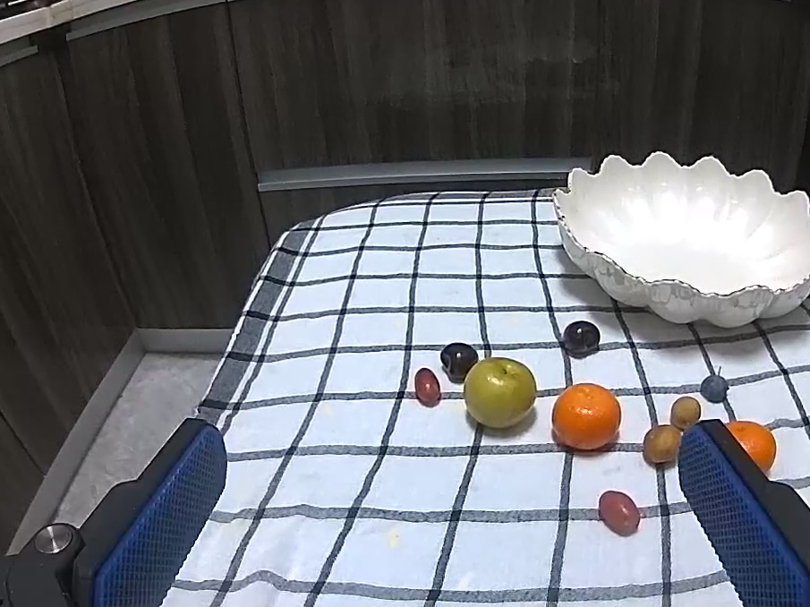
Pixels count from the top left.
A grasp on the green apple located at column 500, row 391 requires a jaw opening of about 4.8 cm.
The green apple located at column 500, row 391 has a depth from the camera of 34.4 cm.
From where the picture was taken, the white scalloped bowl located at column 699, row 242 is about 55.9 cm away.
